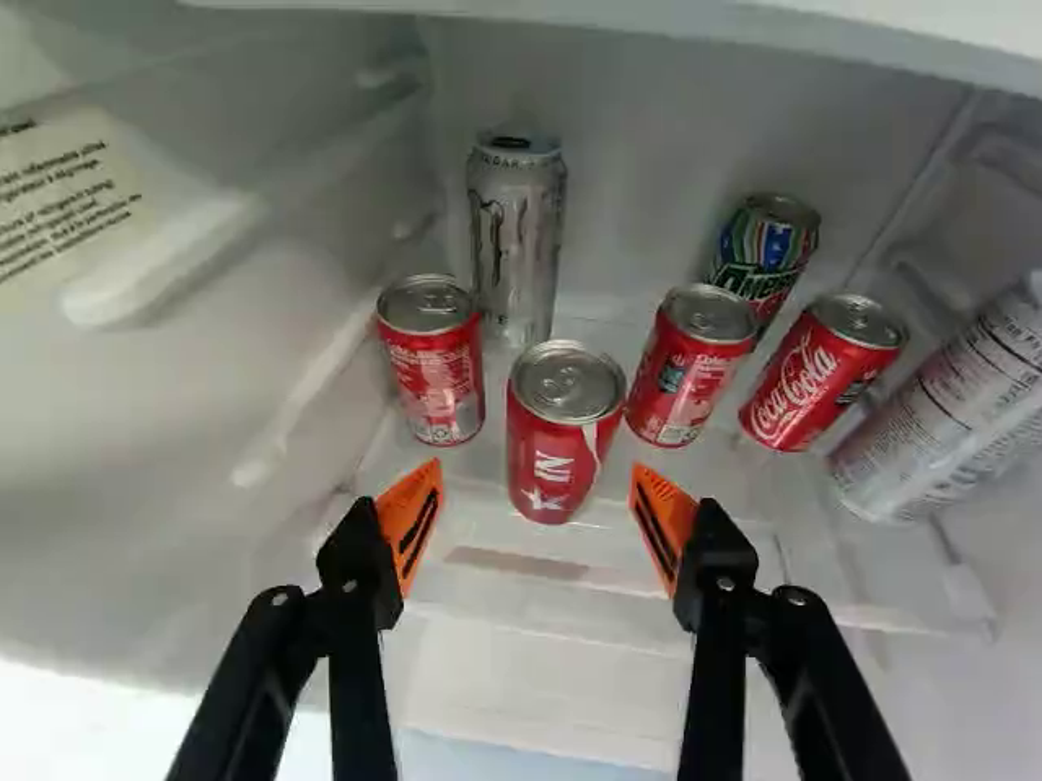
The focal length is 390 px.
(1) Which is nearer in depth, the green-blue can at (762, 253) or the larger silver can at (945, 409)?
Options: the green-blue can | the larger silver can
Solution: the larger silver can
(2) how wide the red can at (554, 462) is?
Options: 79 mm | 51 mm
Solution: 51 mm
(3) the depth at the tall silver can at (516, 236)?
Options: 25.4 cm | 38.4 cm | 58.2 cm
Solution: 25.4 cm
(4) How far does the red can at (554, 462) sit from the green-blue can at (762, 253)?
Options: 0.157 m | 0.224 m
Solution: 0.224 m
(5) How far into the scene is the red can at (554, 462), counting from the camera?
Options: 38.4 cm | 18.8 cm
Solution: 18.8 cm
